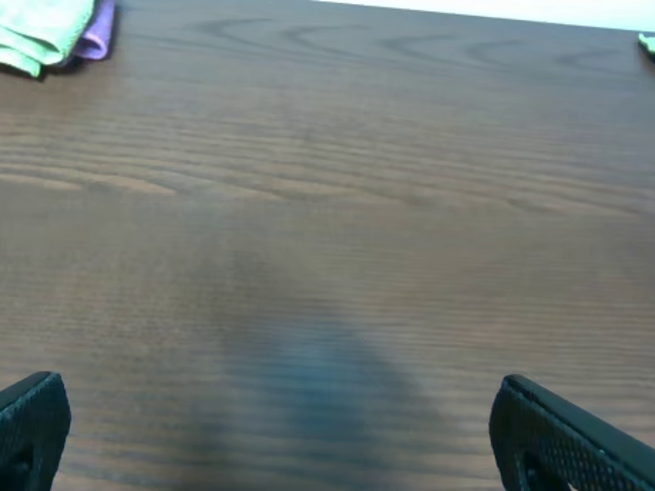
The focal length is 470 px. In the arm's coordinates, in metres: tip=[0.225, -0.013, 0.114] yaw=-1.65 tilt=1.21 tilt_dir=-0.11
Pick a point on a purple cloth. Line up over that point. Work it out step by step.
Purple cloth: at (93, 43)
Where the gripper would land: below the image
Offset right in the image ≈ -0.153 m
Offset up in the image ≈ 0.357 m
Image right, in the arm's axes = (cos(yaw), sin(yaw)) = (cos(-1.65), sin(-1.65)) = (-0.079, -0.997)
Image up, in the arm's axes = (-sin(yaw), cos(yaw)) = (0.997, -0.079)
Move = offset right × image right + offset up × image up = -0.153 × (-0.079, -0.997) + 0.357 × (0.997, -0.079) = (0.368, 0.124) m
Goal = tip + move = (0.225, -0.013) + (0.368, 0.124) = (0.593, 0.111) m
Distance to move = √(0.368² + 0.124²) = 0.388 m
Lined up already (within 0.02 m)? 0.388 ≥ 0.02, so no
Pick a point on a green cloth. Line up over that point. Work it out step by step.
Green cloth: at (10, 19)
Where the gripper would land: below the image
Offset right in the image ≈ -0.201 m
Offset up in the image ≈ 0.322 m
Image right, in the arm's axes = (cos(yaw), sin(yaw)) = (cos(-1.65), sin(-1.65)) = (-0.079, -0.997)
Image up, in the arm's axes = (-sin(yaw), cos(yaw)) = (0.997, -0.079)
Move = offset right × image right + offset up × image up = -0.201 × (-0.079, -0.997) + 0.322 × (0.997, -0.079) = (0.337, 0.175) m
Goal = tip + move = (0.225, -0.013) + (0.337, 0.175) = (0.562, 0.162) m
Distance to move = √(0.337² + 0.175²) = 0.380 m
Lined up already (within 0.02 m)? 0.380 ≥ 0.02, so no
